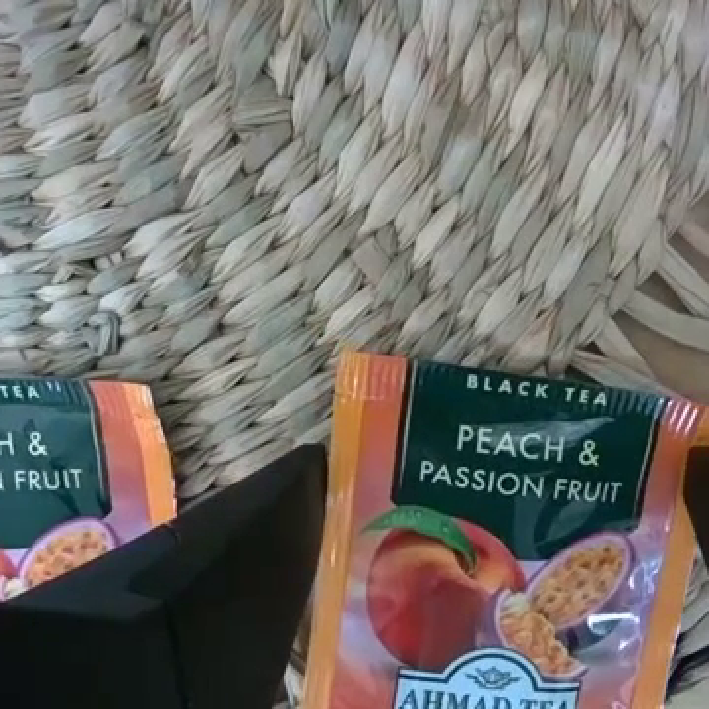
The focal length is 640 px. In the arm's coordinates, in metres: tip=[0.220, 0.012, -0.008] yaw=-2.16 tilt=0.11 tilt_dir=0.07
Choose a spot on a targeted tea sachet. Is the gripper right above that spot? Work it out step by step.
Targeted tea sachet: pixel (509, 540)
Where the gripper would land: (509, 466)
Gap right in the image: about 0.000 m
Gap up in the image: about -0.009 m
Image right, in the arm's axes = (cos(yaw), sin(yaw)) = (cos(-2.16), sin(-2.16)) = (-0.556, -0.831)
Image up, in the arm's axes = (-sin(yaw), cos(yaw)) = (0.831, -0.556)
Move = gap right * image right + gap up * image up = 0.000 * (-0.556, -0.831) + (-0.009) * (0.831, -0.556) = (-0.007, 0.005) m
Target = tip + move = (0.220, 0.012) + (-0.007, 0.005) = (0.213, 0.017) m
Distance to move = sqrt((-0.007)^2 + 0.005^2) = 0.009 m
Lined up (within 0.02 m)? 0.009 < 0.02, so yes
